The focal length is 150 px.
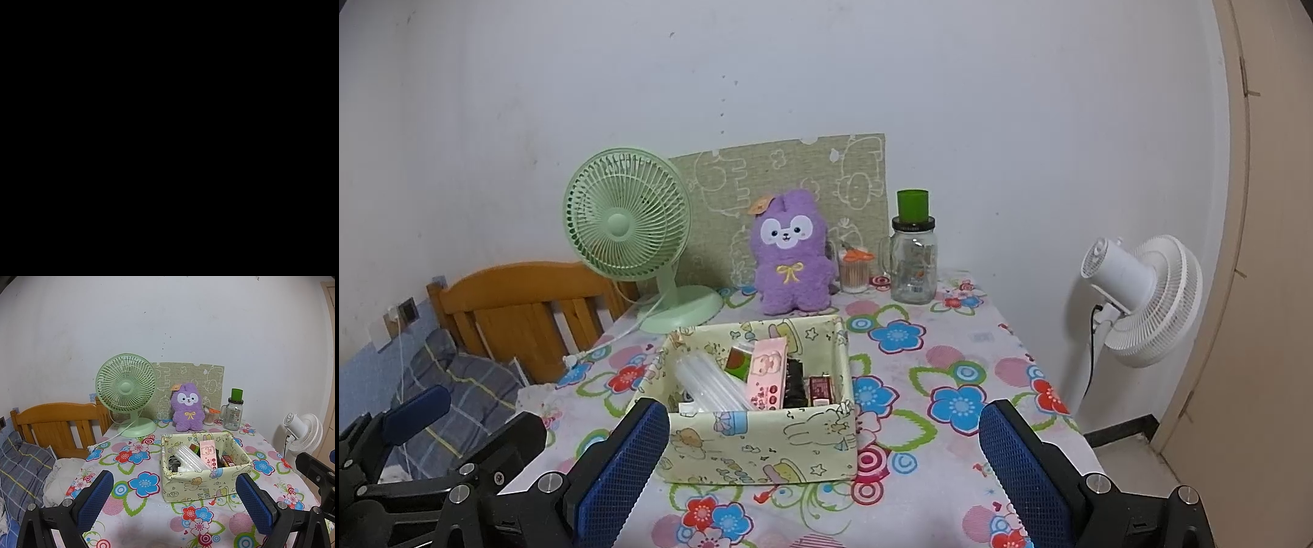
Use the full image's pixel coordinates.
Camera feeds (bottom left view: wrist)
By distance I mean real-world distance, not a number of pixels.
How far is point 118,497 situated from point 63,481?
0.302m

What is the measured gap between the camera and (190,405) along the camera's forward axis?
0.620 m

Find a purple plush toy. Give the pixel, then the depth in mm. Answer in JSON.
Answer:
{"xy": [188, 410], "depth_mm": 615}

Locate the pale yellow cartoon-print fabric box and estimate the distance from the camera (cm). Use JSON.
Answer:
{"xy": [203, 485], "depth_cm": 26.2}

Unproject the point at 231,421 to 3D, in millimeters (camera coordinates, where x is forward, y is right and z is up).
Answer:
(619, 285, -36)

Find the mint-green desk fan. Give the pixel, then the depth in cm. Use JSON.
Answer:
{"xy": [127, 391], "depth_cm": 47.4}

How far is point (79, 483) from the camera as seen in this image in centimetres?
32.4

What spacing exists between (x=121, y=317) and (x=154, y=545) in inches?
32.89

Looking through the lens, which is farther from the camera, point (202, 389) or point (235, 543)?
point (202, 389)

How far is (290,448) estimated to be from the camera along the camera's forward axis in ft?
2.067

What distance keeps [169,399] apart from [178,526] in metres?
0.575

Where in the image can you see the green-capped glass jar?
[233, 413]

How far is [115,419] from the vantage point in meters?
0.754

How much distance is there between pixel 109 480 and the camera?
96mm

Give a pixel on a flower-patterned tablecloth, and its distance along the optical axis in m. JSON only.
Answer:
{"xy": [148, 521], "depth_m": 0.240}

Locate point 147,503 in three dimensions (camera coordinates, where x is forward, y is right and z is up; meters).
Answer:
(0.285, -0.047, -0.204)

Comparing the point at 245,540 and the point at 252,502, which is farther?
the point at 245,540

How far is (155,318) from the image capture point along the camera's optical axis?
0.595m

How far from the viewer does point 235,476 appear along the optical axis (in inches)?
10.46

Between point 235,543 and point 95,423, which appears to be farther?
point 95,423

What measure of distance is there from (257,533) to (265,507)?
10.12 inches

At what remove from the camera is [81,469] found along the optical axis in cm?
37.9
